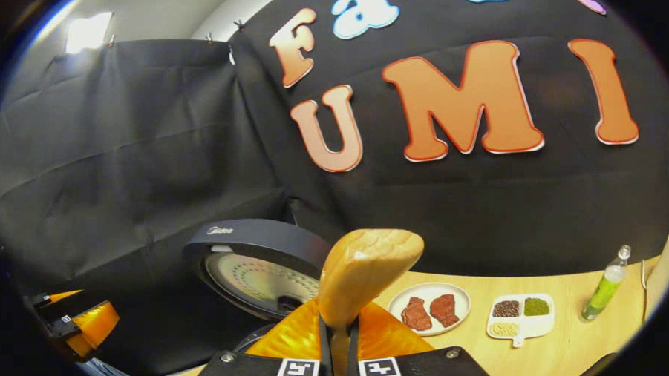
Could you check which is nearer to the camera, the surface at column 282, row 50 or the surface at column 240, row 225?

the surface at column 240, row 225

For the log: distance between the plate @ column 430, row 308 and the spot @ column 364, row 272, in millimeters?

546 mm

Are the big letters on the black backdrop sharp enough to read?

Yes, they're clear

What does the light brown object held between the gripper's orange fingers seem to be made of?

It seems to be made of wood.

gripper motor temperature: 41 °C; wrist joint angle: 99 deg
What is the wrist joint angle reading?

99 degrees

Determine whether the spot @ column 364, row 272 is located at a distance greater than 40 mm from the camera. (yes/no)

yes

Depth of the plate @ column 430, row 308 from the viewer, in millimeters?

486 mm

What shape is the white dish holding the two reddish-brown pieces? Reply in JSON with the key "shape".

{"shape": "oval"}

